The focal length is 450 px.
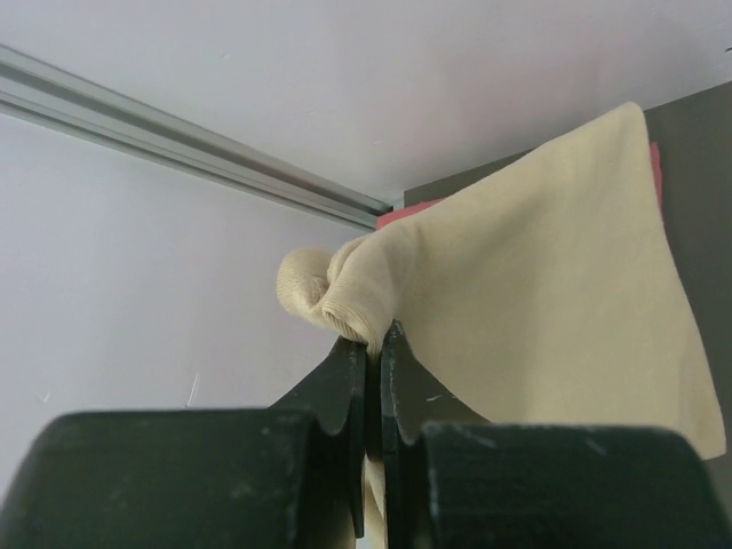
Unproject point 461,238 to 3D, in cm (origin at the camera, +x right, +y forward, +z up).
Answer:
(3.7, 18.6, 1.5)

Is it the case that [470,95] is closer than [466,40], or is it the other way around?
[466,40]

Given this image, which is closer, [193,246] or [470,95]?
[470,95]

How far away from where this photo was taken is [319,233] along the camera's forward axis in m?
0.49

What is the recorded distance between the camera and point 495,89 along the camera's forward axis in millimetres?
314

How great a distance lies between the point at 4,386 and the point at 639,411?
14.96 inches

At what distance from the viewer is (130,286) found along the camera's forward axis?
1.103ft

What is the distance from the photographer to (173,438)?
3.3 cm

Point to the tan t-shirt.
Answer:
(538,275)

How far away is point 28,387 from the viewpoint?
28.1 cm

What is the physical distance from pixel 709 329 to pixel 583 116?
17.7 cm

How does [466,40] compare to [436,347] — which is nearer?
[436,347]

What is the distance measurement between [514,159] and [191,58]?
0.894 feet

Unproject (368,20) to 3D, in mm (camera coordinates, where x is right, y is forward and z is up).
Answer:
(-2, 256, 147)

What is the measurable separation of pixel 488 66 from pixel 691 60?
0.419 ft

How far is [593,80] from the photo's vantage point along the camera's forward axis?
30.3 cm

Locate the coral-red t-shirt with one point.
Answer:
(406, 213)

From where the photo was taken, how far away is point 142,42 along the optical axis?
10.75 inches

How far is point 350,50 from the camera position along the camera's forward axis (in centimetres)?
27.9
